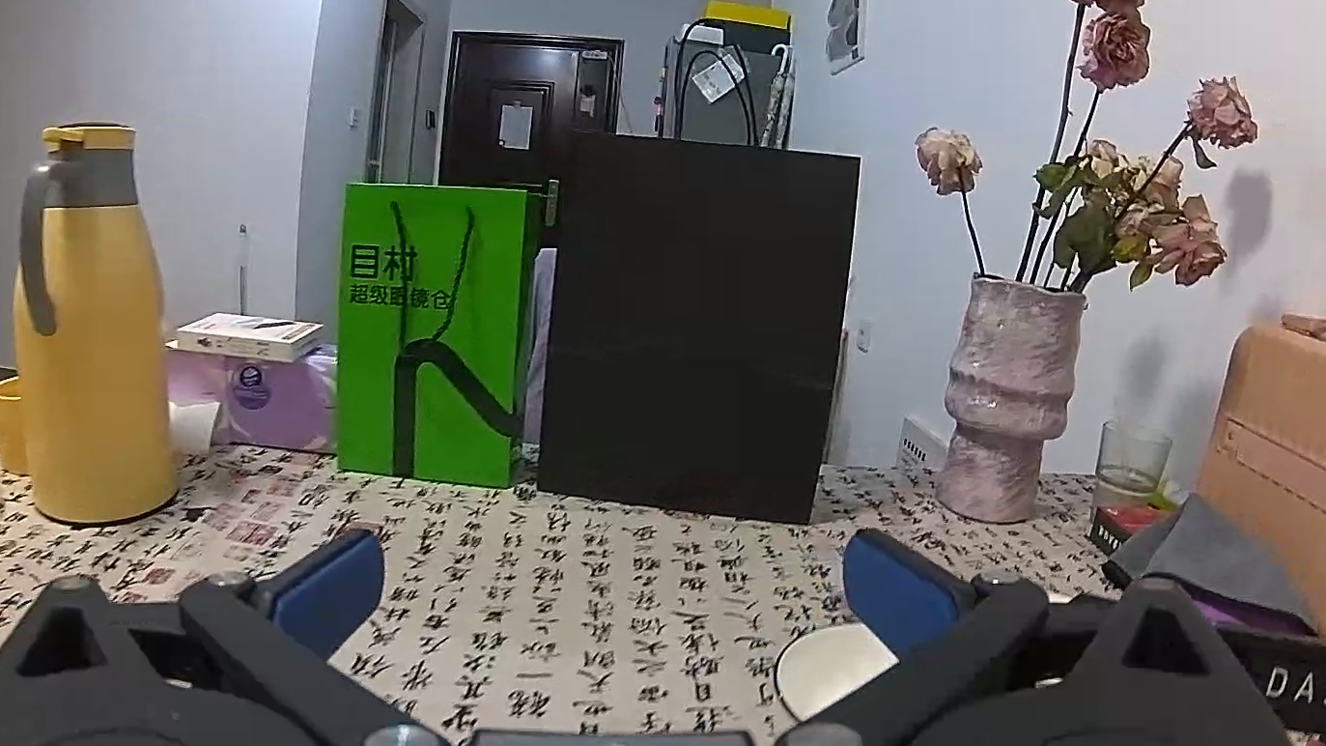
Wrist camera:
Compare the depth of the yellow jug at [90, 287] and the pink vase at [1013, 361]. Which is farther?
Comparing the pink vase at [1013, 361] and the yellow jug at [90, 287], the more distant object is the pink vase.
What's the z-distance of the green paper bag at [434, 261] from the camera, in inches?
The distance between the lens and the green paper bag at [434, 261] is 25.5 in.
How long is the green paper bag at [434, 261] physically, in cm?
Based on the photo, the length of the green paper bag at [434, 261] is estimated at 28.0 cm.
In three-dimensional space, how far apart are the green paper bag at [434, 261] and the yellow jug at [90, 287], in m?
Going straight from the green paper bag at [434, 261] to the yellow jug at [90, 287] covers 0.313 m.
